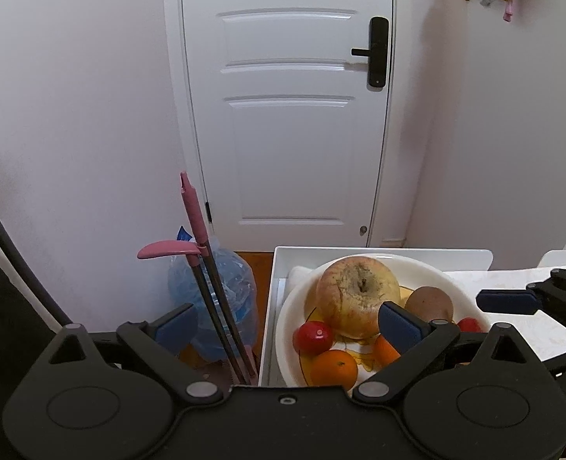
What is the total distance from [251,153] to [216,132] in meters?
0.166

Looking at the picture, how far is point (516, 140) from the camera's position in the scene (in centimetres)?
51.2

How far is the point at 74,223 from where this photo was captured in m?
0.532

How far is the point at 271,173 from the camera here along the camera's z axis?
120.9cm

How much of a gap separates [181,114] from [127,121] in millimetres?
357

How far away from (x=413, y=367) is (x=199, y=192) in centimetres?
128.5

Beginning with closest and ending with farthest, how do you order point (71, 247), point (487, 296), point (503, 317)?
1. point (487, 296)
2. point (503, 317)
3. point (71, 247)

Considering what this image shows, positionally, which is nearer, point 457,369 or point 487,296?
point 457,369

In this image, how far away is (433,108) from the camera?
0.970 metres

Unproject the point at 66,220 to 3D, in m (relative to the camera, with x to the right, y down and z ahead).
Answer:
(-0.467, -0.025, 0.502)

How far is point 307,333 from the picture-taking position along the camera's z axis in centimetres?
21.9

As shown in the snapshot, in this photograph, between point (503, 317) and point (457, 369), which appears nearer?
point (457, 369)

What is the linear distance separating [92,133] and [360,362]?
0.719 m

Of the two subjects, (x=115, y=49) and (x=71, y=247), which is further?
(x=115, y=49)

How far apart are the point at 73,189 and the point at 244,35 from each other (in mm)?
769

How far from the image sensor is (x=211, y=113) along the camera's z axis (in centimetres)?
105.6

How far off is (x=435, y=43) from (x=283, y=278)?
1.076 metres

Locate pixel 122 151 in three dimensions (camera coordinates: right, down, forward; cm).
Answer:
(-45.3, -22.5, 71.6)

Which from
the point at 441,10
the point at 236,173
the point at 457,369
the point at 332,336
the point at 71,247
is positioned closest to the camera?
the point at 457,369

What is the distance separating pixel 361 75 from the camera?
936 mm

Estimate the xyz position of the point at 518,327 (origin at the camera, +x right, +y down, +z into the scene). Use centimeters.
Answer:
(26.9, 10.9, 23.8)

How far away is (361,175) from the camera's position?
1186 millimetres

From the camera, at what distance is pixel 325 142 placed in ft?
3.641
